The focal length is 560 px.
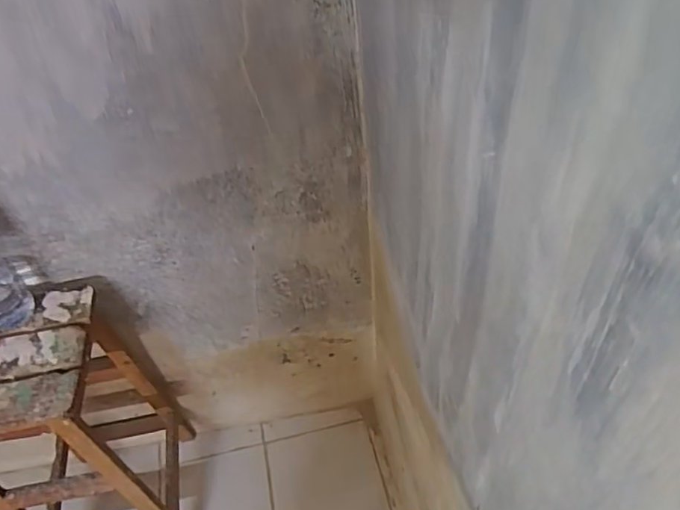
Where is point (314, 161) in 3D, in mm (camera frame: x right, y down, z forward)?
(-47, -169, 1018)

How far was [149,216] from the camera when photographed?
107.4cm

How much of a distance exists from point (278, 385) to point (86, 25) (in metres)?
0.980

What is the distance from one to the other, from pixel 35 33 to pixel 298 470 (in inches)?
46.74

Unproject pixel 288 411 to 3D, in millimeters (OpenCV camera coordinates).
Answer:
(-144, 442, 1558)

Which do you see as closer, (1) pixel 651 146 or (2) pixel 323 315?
(1) pixel 651 146

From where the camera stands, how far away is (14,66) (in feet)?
2.849

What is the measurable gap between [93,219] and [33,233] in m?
0.116

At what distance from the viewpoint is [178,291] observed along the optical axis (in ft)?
3.955

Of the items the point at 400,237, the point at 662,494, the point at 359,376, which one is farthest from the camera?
the point at 359,376

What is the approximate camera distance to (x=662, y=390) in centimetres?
26.7

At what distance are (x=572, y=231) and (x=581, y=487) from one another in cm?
18.8

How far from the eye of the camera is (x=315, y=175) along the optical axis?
41.21 inches

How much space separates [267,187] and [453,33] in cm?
66.4

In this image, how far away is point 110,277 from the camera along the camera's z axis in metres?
1.154

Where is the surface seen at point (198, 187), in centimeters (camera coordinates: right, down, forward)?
(-26.6, -12.5, 104.8)

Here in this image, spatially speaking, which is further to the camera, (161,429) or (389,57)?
(161,429)

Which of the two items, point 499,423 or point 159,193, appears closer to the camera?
point 499,423

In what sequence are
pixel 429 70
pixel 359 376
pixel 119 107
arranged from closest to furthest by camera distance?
pixel 429 70, pixel 119 107, pixel 359 376

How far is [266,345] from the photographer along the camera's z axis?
1391 millimetres

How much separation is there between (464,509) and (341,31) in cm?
71.7

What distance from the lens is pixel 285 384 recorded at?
1.494 meters

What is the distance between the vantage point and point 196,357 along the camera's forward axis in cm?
136.3
